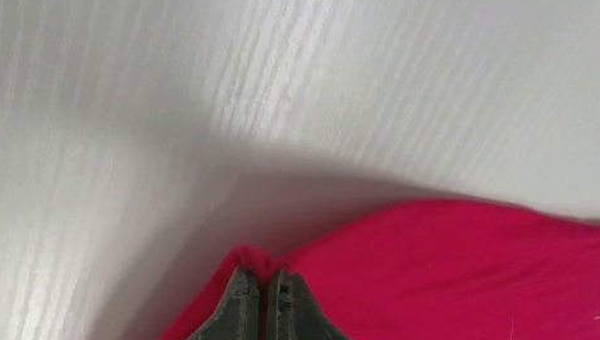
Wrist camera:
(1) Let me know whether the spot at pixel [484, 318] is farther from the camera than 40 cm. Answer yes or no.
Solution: No.
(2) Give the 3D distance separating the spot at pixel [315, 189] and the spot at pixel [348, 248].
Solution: Just about 2.8 cm.
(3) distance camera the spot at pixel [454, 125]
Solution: Approximately 19.0 cm.
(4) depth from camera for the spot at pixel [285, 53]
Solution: 15.1 cm, roughly.
